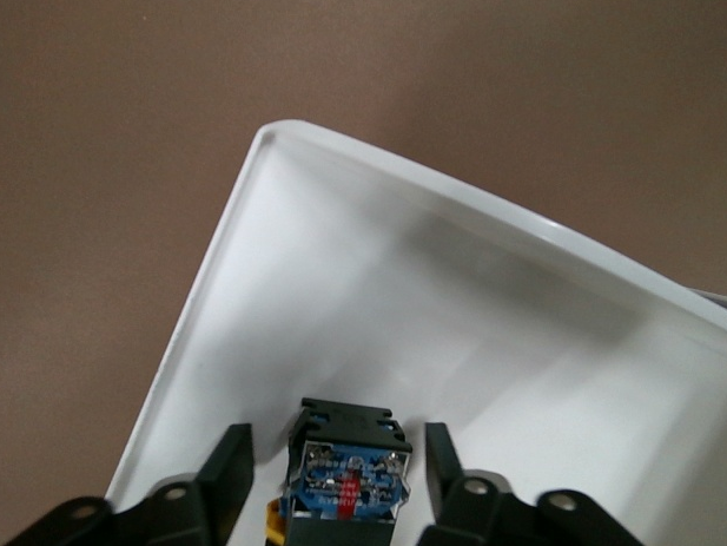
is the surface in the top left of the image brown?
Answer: Yes, it's brown.
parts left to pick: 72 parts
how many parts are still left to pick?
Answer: 72 parts
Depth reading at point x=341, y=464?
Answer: 13.5 centimeters.
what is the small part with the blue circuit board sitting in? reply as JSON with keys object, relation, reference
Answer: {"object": "part with blue circuit board", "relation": "in", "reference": "white tray"}
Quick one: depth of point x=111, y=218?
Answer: 27.2 centimeters.
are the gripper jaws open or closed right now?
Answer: The jaws are open, with a gap between them.
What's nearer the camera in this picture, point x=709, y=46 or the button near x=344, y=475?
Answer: The button near x=344, y=475.
